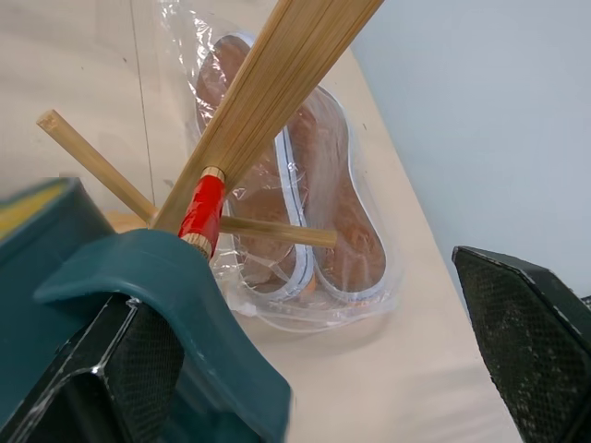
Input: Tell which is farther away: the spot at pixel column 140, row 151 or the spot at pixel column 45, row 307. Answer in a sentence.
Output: Looking at the spot at pixel column 140, row 151 and the spot at pixel column 45, row 307, the one further back is the spot at pixel column 140, row 151.
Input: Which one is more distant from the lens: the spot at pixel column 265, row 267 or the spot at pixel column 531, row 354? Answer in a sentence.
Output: From the camera's viewpoint, the farther of the spot at pixel column 265, row 267 and the spot at pixel column 531, row 354 is the spot at pixel column 265, row 267.
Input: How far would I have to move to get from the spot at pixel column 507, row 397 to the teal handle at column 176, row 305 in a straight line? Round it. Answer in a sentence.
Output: The real-world distance between the spot at pixel column 507, row 397 and the teal handle at column 176, row 305 is approximately 7 centimetres.
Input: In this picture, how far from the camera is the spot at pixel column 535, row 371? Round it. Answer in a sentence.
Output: The spot at pixel column 535, row 371 sits 7 centimetres from the camera.
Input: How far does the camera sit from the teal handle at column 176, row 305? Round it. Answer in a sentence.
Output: In camera coordinates, the teal handle at column 176, row 305 has a depth of 6 centimetres.
